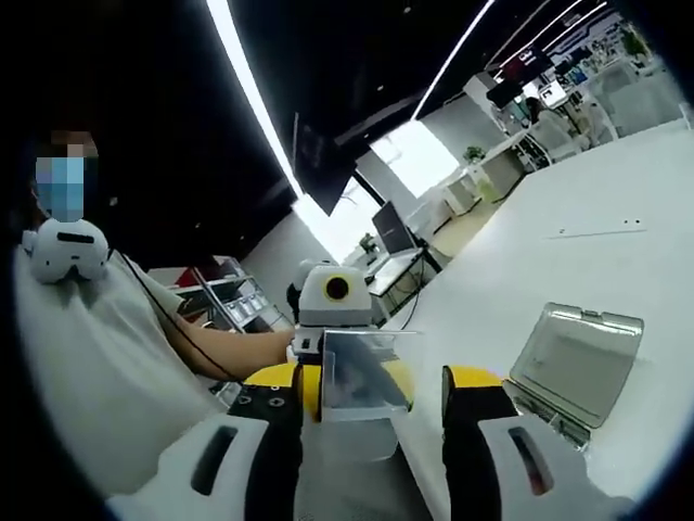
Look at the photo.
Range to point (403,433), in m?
0.326 metres
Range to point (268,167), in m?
3.014 metres
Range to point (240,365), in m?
0.299 metres
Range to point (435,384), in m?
0.392 metres
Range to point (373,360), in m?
0.110 metres
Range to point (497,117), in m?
3.198 metres
